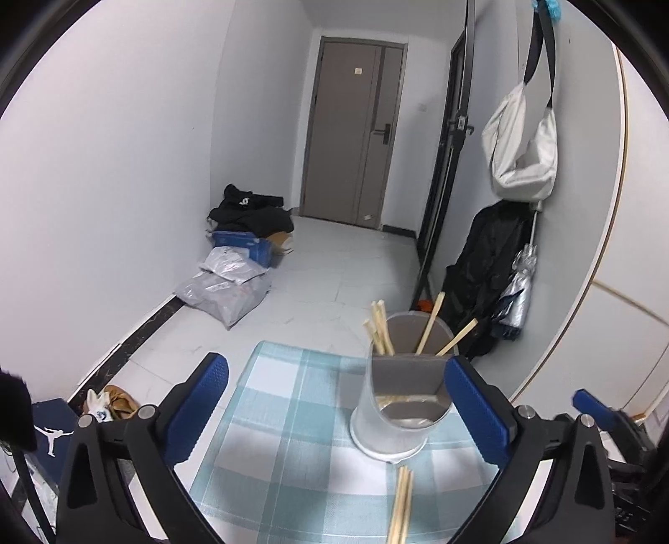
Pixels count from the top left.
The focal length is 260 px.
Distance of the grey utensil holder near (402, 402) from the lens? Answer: Around 256 mm
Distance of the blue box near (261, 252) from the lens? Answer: Around 1374 mm
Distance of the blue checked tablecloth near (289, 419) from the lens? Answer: Around 332 mm
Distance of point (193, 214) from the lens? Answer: Around 1102 mm
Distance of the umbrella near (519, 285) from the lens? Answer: Around 465 mm
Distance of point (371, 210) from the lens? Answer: Around 2518 mm
